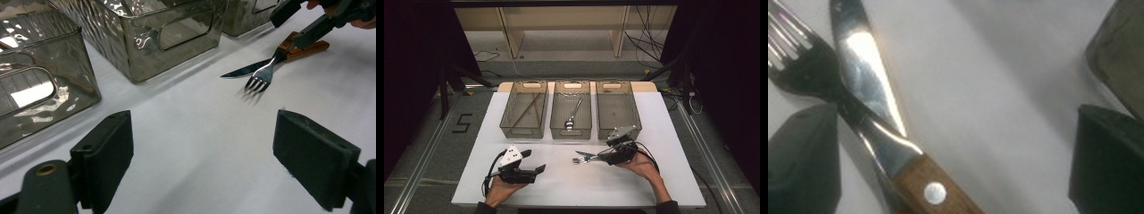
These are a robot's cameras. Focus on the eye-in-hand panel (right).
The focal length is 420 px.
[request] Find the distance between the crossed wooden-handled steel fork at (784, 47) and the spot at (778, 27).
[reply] My estimate is 0.4 inches.
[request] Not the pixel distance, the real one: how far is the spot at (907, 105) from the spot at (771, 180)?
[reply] That's roughly 3.4 inches.
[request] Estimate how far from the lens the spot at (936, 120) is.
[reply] Estimated at 5.8 inches.
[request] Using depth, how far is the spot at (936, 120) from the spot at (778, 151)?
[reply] Looks like 3.0 inches.
